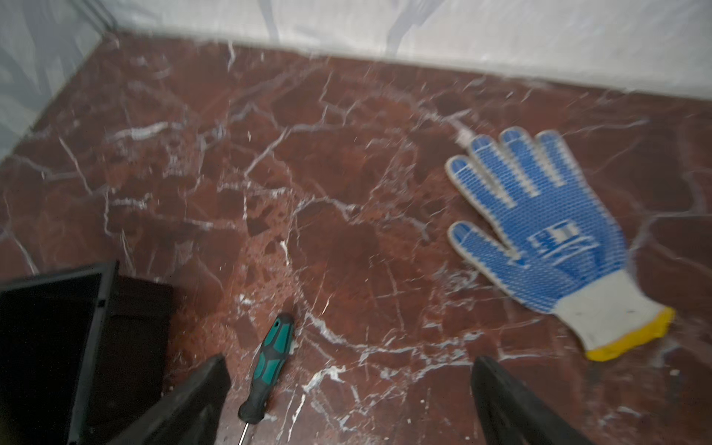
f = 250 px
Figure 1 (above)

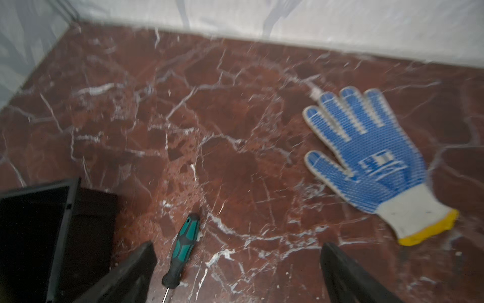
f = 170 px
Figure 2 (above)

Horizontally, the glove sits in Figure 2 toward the right.
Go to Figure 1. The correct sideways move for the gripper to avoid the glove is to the left.
